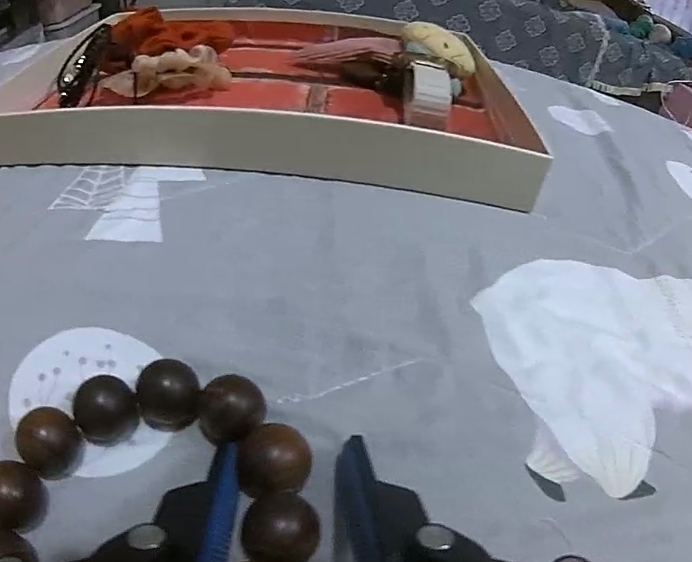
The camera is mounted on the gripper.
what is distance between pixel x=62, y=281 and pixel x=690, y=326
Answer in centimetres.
28 cm
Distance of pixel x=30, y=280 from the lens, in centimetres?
16 cm
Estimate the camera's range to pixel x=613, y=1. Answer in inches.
100 in
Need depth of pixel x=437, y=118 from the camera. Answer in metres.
0.25 m
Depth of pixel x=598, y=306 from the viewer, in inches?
7 in
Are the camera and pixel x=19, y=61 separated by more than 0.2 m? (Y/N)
Y
